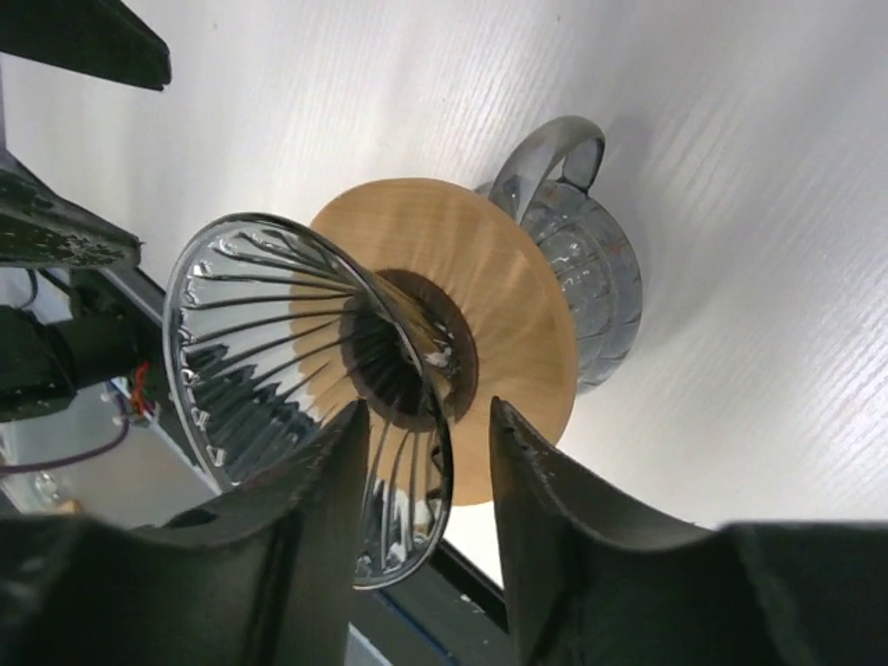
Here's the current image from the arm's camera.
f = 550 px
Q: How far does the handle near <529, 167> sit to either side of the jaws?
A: Right 32 mm
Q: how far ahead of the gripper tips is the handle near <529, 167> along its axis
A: About 77 mm
